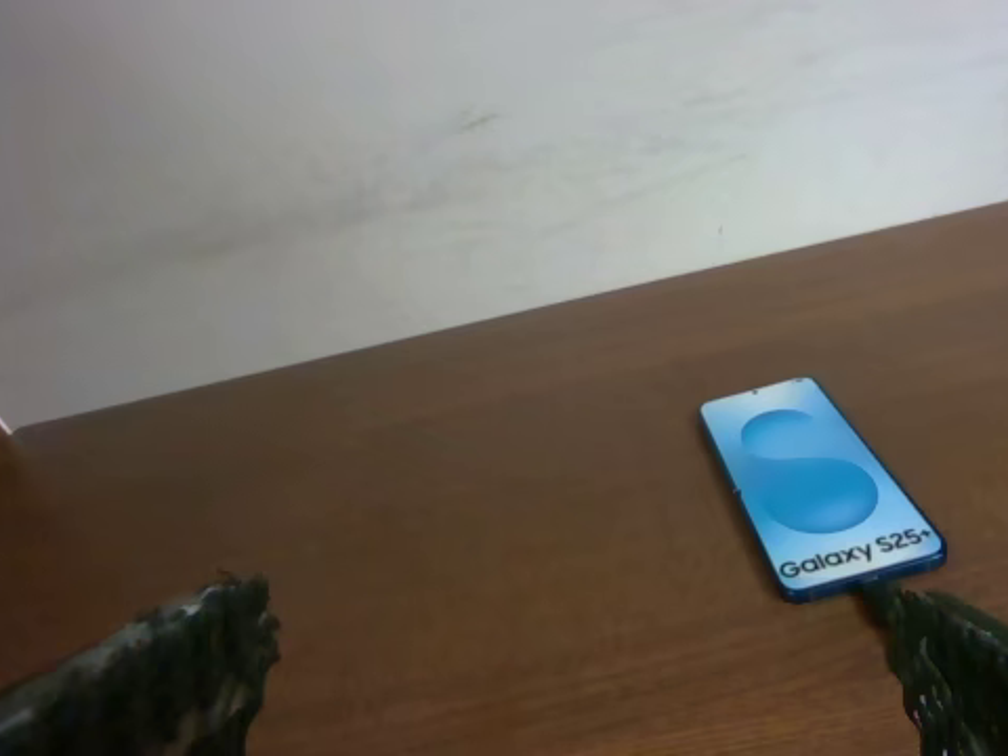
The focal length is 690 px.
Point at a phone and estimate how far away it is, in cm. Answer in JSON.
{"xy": [843, 532], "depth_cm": 31.0}
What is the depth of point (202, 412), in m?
0.59
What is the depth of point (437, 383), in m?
0.55
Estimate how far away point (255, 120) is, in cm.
53.7
